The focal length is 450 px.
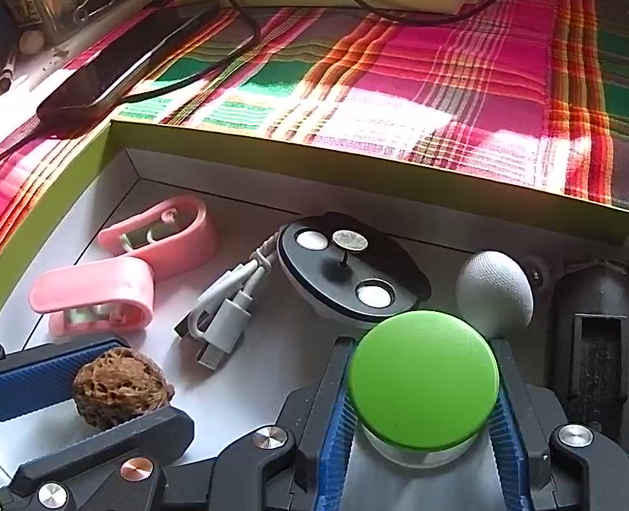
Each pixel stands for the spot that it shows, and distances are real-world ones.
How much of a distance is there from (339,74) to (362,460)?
189mm

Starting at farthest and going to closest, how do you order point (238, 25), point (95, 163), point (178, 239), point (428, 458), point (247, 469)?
point (238, 25) > point (95, 163) > point (178, 239) > point (428, 458) > point (247, 469)

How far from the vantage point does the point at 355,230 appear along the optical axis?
0.469 ft

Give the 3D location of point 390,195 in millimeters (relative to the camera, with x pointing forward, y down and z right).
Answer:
(139, -19, 24)

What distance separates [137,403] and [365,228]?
8.9cm

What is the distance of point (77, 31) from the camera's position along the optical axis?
40.3 cm

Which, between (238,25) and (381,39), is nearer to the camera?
(381,39)

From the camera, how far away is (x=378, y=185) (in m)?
0.139

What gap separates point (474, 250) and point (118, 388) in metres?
0.117

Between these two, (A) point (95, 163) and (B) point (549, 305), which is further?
(A) point (95, 163)

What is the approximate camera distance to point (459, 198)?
12.8 centimetres

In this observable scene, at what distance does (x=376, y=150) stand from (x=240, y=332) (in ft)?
0.305

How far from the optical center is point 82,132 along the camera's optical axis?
0.250 meters

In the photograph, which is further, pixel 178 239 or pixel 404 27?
pixel 404 27

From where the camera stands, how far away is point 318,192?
153 mm

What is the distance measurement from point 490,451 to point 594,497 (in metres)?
0.054

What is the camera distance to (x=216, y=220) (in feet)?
0.576

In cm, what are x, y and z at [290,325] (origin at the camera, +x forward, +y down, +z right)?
(14.3, 2.2, -0.8)

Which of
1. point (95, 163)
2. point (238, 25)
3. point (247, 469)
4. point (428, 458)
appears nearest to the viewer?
point (247, 469)

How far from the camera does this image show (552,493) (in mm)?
63

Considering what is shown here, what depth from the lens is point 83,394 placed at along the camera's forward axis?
113mm

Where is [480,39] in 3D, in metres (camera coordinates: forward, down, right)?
(0.238, -0.132, 0.096)

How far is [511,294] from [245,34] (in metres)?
0.270
